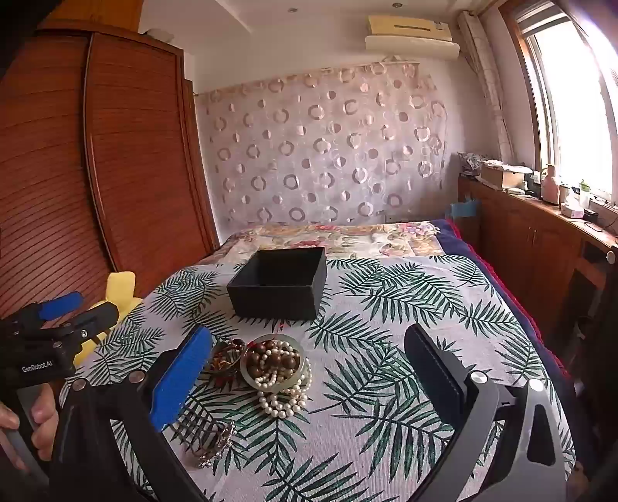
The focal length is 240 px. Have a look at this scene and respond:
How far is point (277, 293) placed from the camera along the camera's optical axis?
314 millimetres

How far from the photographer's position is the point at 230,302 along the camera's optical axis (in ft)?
1.289

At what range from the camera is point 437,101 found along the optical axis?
5.103 ft

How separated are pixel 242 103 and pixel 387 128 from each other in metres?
1.372

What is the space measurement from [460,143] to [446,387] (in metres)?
2.407

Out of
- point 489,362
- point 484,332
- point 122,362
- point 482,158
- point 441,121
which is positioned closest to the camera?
point 489,362

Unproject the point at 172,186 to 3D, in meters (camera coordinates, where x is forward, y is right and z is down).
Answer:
(1.115, -0.750, -0.408)

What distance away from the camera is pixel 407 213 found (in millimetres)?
2071

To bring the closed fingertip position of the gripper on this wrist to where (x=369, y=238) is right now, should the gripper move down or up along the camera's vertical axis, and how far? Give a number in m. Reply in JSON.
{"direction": "up", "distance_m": 0.159}

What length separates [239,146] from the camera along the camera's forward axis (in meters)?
2.050

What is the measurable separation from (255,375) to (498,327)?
310 mm

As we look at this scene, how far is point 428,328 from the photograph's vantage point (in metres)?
0.269

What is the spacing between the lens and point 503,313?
24.7cm

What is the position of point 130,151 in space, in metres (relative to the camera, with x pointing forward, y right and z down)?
(0.785, -0.819, -0.504)

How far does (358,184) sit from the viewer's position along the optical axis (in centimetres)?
205.6

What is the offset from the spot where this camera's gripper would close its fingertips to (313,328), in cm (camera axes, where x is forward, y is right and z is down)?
(18.2, 0.6, 5.4)

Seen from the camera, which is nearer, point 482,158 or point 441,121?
point 482,158

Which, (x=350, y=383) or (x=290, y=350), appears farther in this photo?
(x=290, y=350)

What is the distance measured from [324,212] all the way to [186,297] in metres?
1.910

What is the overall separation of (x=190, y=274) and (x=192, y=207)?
971 millimetres

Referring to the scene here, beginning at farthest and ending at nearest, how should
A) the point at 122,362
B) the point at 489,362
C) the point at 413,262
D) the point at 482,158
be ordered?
the point at 482,158 > the point at 413,262 > the point at 122,362 > the point at 489,362

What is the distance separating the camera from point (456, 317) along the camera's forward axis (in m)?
0.274

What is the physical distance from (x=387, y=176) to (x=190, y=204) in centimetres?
163.8

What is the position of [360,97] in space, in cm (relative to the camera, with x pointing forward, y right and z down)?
(169.3, 46.5, -143.4)

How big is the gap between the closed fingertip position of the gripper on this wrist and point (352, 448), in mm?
133

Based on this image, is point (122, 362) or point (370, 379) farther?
point (122, 362)

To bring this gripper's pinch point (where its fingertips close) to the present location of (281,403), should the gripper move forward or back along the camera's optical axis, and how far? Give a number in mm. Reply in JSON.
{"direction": "forward", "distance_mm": 75}
